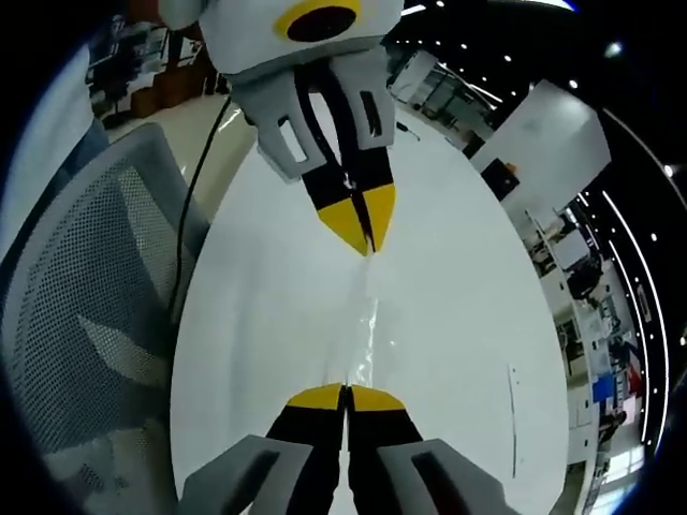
1. what is distance between the white table near (x=472, y=322) and the surface at (x=272, y=120)
Options: 243mm | 450mm
450mm
2. Compute the depth of the surface at (x=493, y=400) in camera coordinates.
Options: 315mm | 177mm
315mm
3. distance from the surface at (x=265, y=302) to the surface at (x=426, y=105)?
Options: 4043mm | 5764mm
5764mm
4. depth of the surface at (x=426, y=105)
Options: 3924mm | 1832mm
3924mm
5. camera to the surface at (x=463, y=433) distance pls
Options: 257mm | 701mm | 1157mm | 424mm
257mm
6. Give me the depth of the surface at (x=402, y=167).
Options: 1302mm | 604mm | 6037mm | 2803mm
604mm
